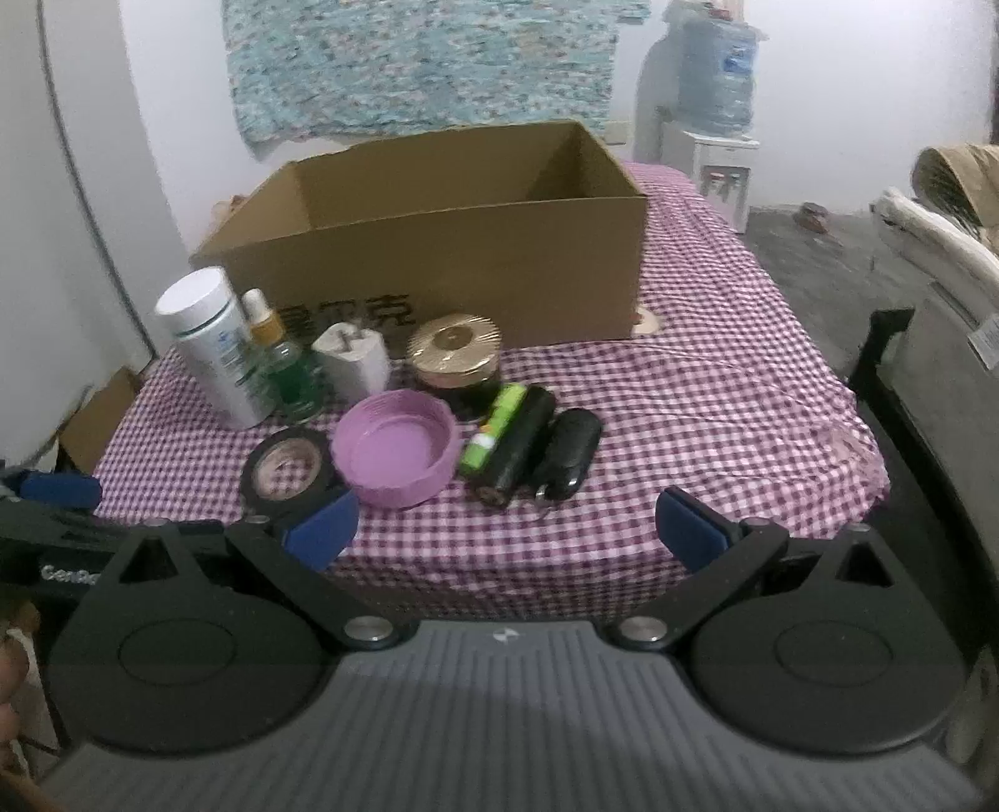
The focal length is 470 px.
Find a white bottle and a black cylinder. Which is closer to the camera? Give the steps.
White bottle: pixel (199, 311), depth ~ 23.7 cm
Black cylinder: pixel (525, 435), depth ~ 26.3 cm
Comparison: 23.7 < 26.3
Answer: white bottle
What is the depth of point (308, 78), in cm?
118.8
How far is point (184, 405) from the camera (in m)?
0.325
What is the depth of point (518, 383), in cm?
31.7
